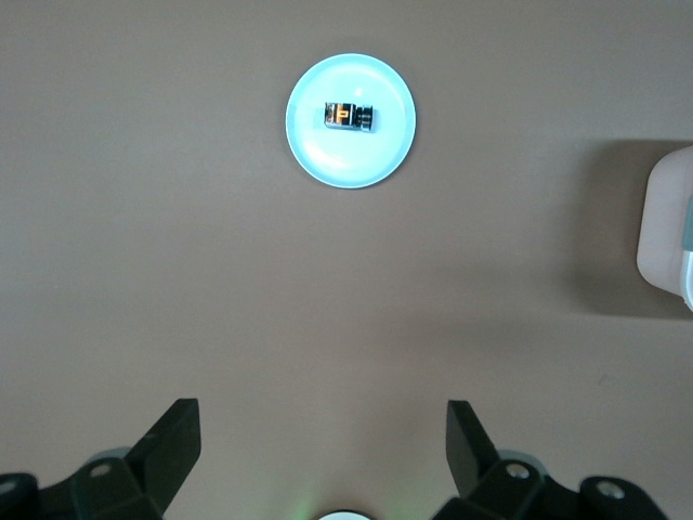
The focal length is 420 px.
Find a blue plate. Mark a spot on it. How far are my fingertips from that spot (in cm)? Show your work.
Where the fingertips would meet: pixel (323, 423), depth ≈ 16.4 cm
Blue plate: pixel (342, 157), depth ≈ 61.5 cm
Forward = object depth - fingertip depth = 61.5 - 16.4 = 45.1 cm
Right of the fingertips ≈ 0.0 cm
Down from the fingertips ≈ -21.9 cm
Distance = √(forward² + right² + down²) = √(45.1² + 0.0² + (-21.9)²) = 50.1 cm
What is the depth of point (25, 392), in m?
0.71
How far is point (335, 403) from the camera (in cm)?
67.9
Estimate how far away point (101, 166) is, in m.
0.65
